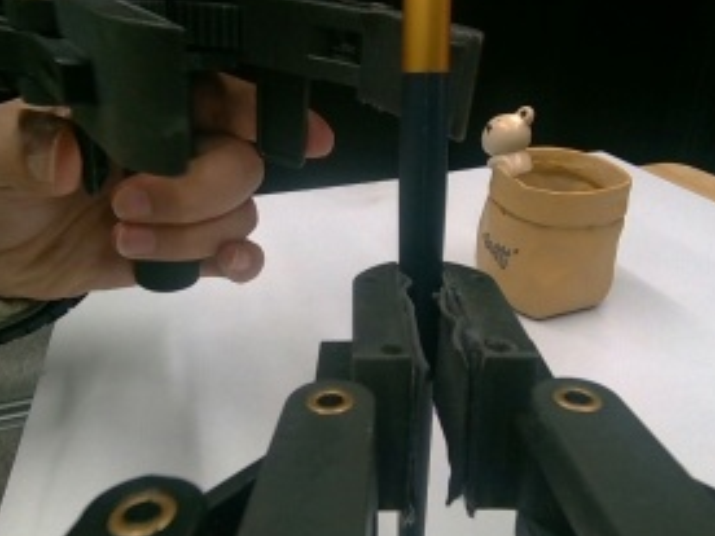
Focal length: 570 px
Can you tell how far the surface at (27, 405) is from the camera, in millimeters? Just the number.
1147
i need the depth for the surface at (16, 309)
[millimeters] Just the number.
226
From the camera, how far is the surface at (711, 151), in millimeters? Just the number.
1355
